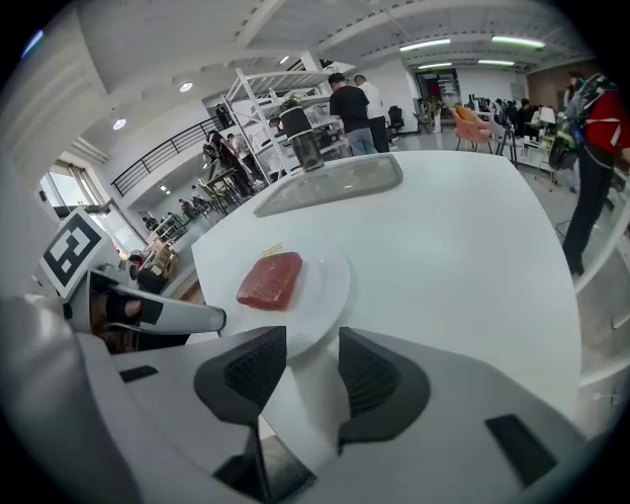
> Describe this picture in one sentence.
A gripper reaches toward a piece of red meat on a white plate on a white table, with people and shelving in a large room behind.
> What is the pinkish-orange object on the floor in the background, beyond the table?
A chair
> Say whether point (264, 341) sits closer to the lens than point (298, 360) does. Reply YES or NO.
YES
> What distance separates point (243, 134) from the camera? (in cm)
178.0 cm
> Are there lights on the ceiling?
Yes, there are.
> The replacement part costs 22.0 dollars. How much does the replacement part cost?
22.0 dollars
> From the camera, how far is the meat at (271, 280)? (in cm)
14.3 cm
